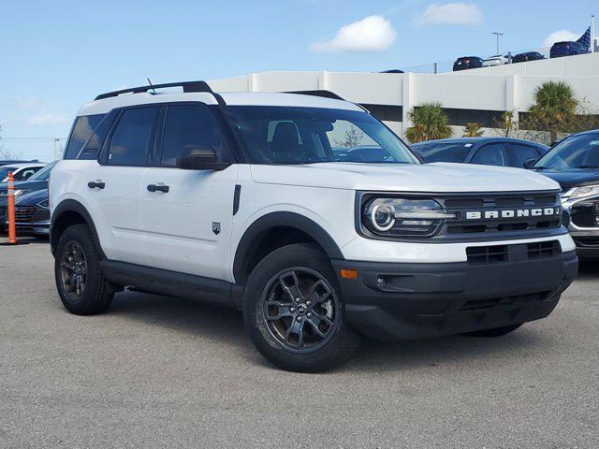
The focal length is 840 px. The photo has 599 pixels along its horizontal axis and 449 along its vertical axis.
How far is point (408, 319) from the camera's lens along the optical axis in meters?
4.95

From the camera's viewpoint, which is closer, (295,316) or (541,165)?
(295,316)

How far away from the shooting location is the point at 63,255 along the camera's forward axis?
7.65 meters

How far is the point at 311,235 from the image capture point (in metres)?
5.13

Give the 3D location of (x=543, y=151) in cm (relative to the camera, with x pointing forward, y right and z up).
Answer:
(1192, 346, 104)

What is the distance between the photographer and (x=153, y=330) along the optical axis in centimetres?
681

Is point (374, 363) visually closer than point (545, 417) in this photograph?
No

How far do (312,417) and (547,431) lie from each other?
46.7 inches

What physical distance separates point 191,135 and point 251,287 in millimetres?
1503

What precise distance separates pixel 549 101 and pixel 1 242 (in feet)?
115

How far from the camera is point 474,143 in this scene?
11.3 meters

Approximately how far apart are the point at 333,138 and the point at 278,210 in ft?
3.82

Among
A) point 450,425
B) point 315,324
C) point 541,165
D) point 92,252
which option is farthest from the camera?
point 541,165

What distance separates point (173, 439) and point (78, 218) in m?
3.95

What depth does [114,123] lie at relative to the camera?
726 centimetres

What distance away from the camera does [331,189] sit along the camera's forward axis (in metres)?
5.09

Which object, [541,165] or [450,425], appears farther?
[541,165]

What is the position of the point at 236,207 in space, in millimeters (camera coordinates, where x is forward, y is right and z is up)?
(5691, -428, 117)

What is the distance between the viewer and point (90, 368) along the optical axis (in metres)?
5.53

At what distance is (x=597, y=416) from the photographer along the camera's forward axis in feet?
14.3

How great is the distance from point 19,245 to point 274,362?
10578 mm

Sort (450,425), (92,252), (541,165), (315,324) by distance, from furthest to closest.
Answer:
(541,165)
(92,252)
(315,324)
(450,425)

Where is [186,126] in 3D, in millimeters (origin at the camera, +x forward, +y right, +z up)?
(6422, -862, 748)
